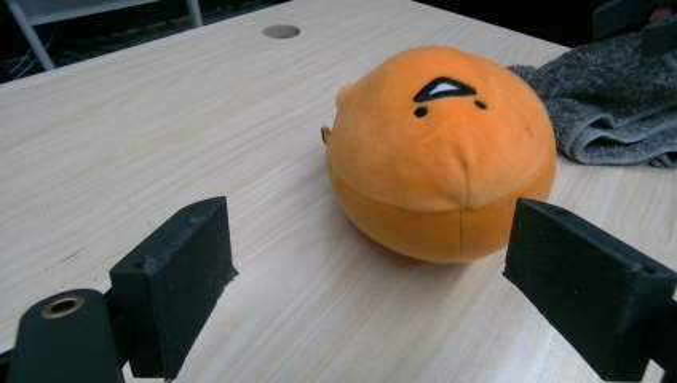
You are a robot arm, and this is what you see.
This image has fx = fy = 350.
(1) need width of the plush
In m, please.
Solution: Around 0.110 m, I'd say.
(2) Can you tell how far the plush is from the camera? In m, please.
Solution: Roughly 0.142 m.
